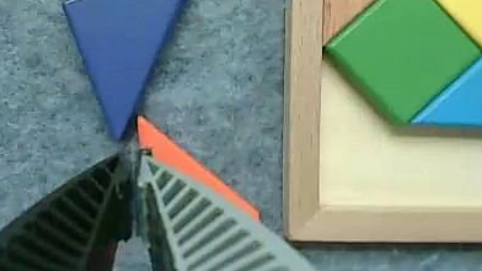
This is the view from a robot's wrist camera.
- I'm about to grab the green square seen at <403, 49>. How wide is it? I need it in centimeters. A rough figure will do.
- 4 cm wide.
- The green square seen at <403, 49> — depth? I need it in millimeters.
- Depth: 174 mm.
